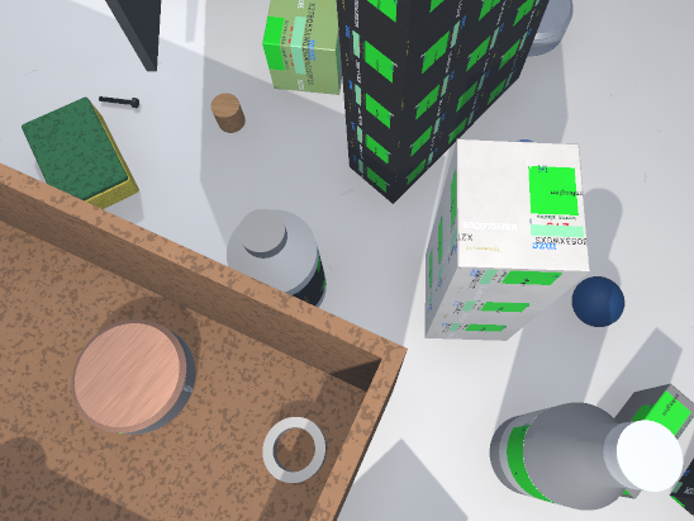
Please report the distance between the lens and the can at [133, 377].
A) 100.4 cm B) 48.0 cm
B
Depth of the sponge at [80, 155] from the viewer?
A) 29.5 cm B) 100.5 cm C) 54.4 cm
C
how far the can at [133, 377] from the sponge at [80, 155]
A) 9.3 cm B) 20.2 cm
B
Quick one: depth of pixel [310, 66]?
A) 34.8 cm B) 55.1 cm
B
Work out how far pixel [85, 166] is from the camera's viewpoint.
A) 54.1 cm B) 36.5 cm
A
